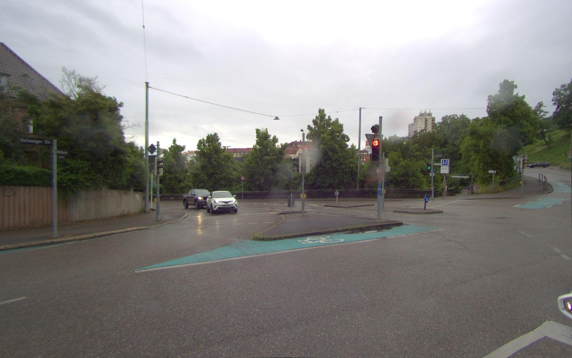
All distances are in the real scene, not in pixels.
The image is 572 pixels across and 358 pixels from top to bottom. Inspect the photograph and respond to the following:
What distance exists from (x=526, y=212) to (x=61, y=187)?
2119 cm

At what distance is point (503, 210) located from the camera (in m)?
14.4

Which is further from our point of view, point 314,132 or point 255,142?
point 255,142

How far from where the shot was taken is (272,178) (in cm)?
3923

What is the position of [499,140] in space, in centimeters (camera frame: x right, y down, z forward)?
(2188, -400, 3044)

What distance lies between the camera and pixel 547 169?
186ft

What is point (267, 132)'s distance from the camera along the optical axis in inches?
1615

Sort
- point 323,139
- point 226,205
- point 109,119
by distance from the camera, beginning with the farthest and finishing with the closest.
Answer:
point 323,139 > point 226,205 > point 109,119

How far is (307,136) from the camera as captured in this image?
35.8 metres

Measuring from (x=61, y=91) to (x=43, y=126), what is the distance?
66.4 inches

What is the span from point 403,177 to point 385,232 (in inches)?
877

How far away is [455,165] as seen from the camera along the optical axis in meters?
68.2

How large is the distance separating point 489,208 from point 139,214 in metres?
19.5

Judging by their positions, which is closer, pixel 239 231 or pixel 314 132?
pixel 239 231

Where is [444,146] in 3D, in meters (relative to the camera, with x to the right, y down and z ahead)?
(40.58, -8.72, 75.88)

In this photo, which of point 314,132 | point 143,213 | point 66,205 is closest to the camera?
point 66,205

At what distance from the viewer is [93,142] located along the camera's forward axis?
44.2 ft

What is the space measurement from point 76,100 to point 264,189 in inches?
1132

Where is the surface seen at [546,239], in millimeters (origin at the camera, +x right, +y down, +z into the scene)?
(6849, 1472, 7782)

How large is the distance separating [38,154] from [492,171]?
39611mm

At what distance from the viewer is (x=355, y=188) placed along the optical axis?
105ft

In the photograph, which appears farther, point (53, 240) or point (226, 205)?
point (226, 205)

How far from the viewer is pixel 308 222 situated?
35.8 ft
